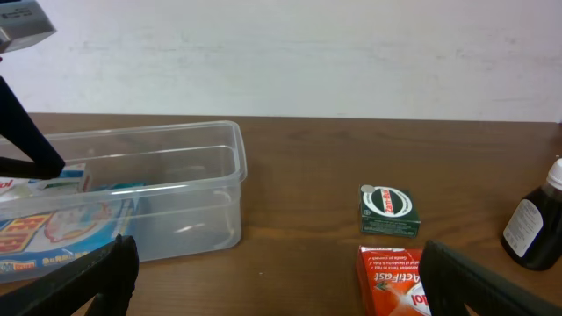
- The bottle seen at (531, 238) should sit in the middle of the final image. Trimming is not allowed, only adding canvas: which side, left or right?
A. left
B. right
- B
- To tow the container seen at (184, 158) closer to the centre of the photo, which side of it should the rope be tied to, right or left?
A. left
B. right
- B
